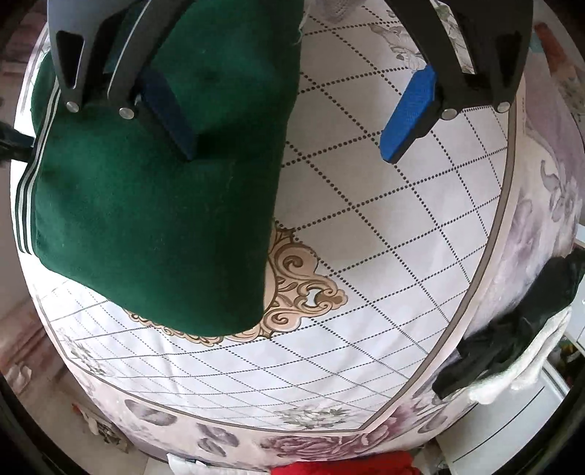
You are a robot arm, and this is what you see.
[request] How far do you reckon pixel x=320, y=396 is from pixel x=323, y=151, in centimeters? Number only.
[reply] 37
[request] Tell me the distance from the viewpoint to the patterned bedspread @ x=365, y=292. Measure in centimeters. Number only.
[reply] 23
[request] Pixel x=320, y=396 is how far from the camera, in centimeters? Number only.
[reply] 29
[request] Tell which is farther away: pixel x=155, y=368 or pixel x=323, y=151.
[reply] pixel x=155, y=368
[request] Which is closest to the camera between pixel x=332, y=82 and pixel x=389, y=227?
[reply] pixel x=332, y=82
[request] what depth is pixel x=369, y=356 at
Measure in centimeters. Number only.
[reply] 26
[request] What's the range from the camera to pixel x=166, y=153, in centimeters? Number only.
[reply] 10
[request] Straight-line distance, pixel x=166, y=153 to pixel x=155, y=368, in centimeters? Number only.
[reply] 37
